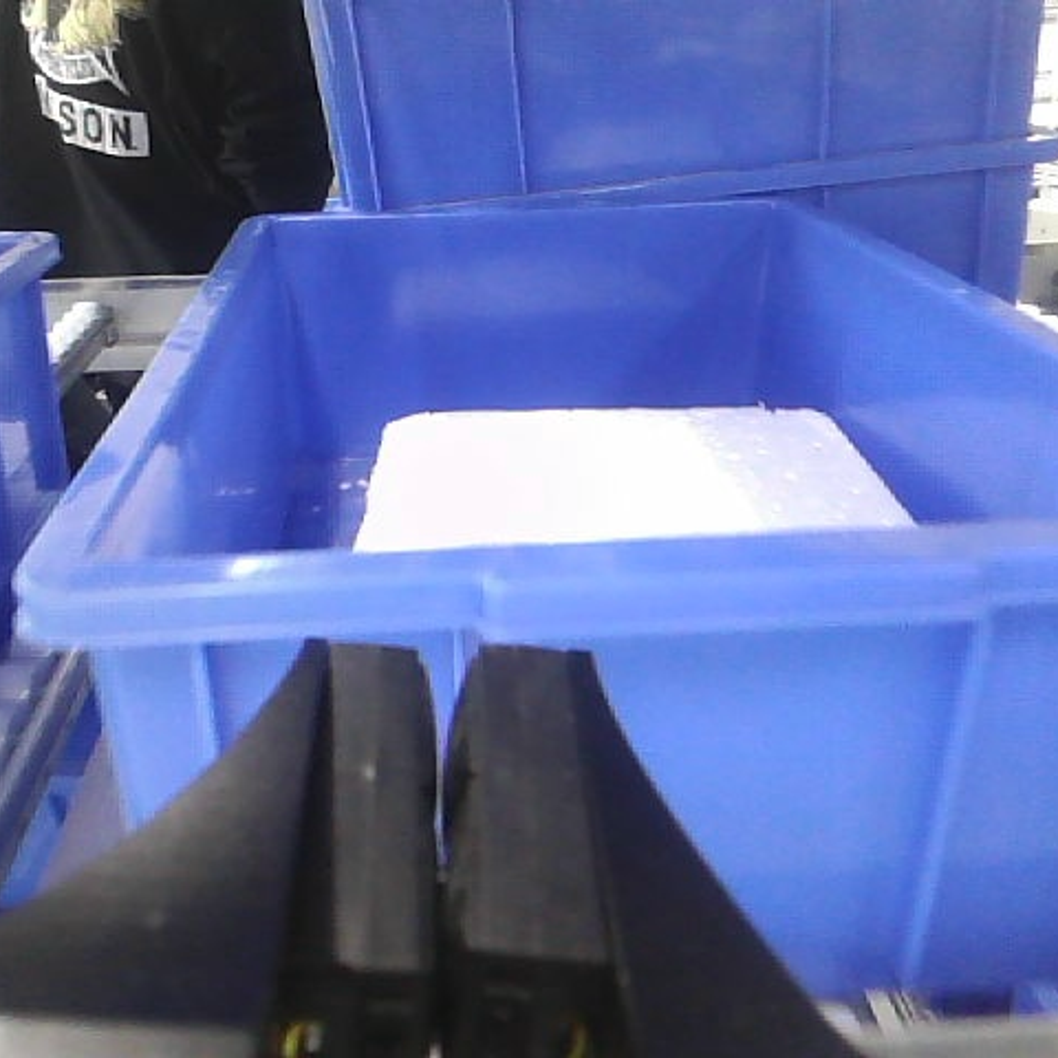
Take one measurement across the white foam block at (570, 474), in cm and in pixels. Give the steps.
Real span ≈ 23.7 cm
Edge pixels: (368, 484), (865, 460)
Apparent span = √((865 − 368)² + (484 − 460)²) = 498 px
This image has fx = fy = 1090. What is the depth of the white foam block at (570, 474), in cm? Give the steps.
Distance from the camera = focal length × real span / apparent span = 1090 × 23.7 / 498 = 51.9 cm
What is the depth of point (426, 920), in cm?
8.0
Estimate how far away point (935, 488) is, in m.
0.468
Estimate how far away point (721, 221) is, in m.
0.679
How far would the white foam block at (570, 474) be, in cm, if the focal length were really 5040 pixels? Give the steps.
Distance from the camera = focal length × real span / apparent span = 5040 × 23.7 / 498 = 239.9 cm
